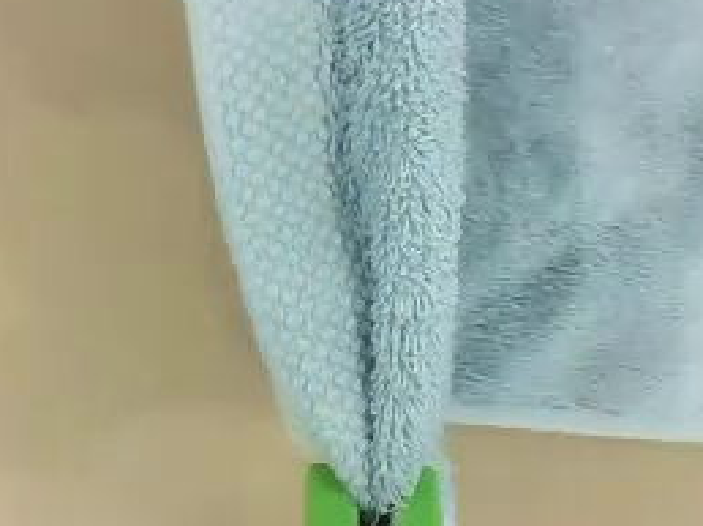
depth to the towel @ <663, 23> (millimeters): 215
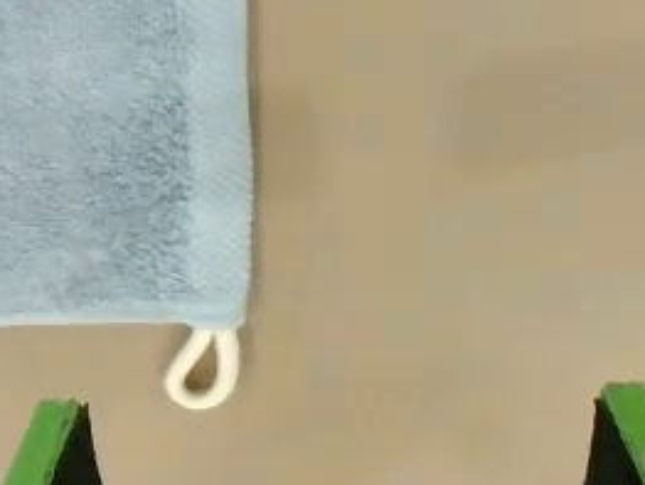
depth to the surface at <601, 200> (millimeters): 256
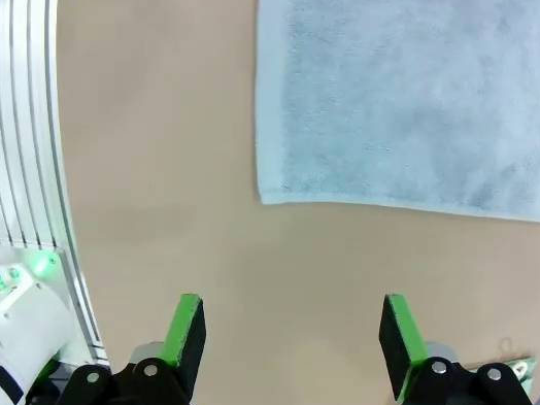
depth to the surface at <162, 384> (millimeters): 87
